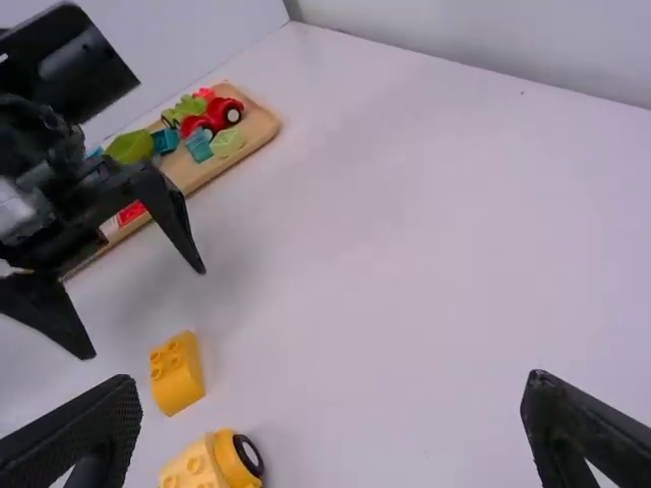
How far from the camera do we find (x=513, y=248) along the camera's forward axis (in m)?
0.283

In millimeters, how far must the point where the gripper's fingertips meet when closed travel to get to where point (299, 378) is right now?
192

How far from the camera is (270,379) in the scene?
0.936ft

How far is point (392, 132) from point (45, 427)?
40.9cm

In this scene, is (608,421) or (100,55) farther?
(100,55)

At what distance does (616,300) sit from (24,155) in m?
0.350

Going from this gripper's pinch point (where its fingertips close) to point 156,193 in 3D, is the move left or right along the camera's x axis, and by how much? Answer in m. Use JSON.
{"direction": "left", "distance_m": 0.116}

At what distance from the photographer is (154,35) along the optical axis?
69.6cm

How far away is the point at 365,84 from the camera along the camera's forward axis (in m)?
0.518

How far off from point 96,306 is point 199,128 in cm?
26.2

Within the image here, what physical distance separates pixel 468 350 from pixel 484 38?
368 millimetres

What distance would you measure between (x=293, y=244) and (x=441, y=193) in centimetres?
13.9

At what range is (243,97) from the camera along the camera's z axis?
61.3 cm

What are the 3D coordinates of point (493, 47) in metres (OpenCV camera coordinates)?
(0.186, -0.224, 0.440)

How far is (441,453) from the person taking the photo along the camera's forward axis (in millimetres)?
215

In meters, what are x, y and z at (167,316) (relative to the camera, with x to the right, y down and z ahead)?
(-0.148, 0.063, 0.369)

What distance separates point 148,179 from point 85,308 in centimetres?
23.8

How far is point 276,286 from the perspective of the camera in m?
0.343

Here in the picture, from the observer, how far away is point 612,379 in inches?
8.22

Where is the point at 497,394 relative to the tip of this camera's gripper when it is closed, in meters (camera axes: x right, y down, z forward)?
(0.096, 0.048, 0.129)

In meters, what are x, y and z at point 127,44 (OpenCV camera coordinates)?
(-0.345, -0.354, 0.684)

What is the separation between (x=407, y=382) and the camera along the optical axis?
0.812 feet

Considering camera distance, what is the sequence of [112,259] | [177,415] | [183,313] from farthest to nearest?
1. [112,259]
2. [183,313]
3. [177,415]

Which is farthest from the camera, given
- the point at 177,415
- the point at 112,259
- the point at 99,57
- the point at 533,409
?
the point at 112,259

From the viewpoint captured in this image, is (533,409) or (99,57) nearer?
(533,409)

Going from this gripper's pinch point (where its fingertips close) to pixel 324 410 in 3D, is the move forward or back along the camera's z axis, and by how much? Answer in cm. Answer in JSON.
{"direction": "forward", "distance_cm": 16.1}

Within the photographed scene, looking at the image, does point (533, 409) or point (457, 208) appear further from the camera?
point (457, 208)
